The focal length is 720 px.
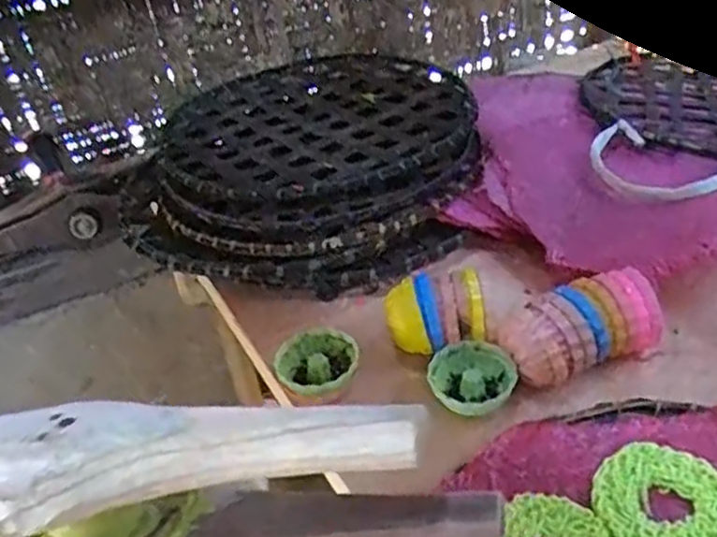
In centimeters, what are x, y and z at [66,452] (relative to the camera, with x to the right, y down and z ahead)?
(-10.3, 6.5, 25.4)

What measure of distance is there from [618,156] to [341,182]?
289 millimetres

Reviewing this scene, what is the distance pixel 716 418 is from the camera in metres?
0.47

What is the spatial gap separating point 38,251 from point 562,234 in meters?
0.66

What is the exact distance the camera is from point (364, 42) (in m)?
1.08

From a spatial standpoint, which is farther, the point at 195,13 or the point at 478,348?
the point at 195,13

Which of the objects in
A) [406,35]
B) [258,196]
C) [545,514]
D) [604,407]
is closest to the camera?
[545,514]

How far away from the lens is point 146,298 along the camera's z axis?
1040 millimetres

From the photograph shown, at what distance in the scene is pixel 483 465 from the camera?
467 mm

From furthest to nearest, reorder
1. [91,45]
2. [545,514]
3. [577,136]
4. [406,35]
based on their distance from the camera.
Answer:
[406,35] > [91,45] > [577,136] > [545,514]

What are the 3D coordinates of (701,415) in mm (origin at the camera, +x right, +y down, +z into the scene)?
(226, 97, 475)

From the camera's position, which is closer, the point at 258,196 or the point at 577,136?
the point at 258,196

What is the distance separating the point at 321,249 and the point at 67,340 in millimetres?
560

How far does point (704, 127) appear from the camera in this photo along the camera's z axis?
76.8 centimetres

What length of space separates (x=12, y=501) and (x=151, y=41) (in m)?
0.81

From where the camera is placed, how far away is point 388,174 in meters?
0.69

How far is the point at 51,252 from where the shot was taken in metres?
0.92

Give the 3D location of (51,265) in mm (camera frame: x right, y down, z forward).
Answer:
(-404, -4, 948)

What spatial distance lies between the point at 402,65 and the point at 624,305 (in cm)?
47.0

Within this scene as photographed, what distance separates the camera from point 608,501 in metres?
0.44

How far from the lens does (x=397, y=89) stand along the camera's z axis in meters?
0.84

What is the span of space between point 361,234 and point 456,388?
17.5 centimetres

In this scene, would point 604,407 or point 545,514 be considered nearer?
point 545,514
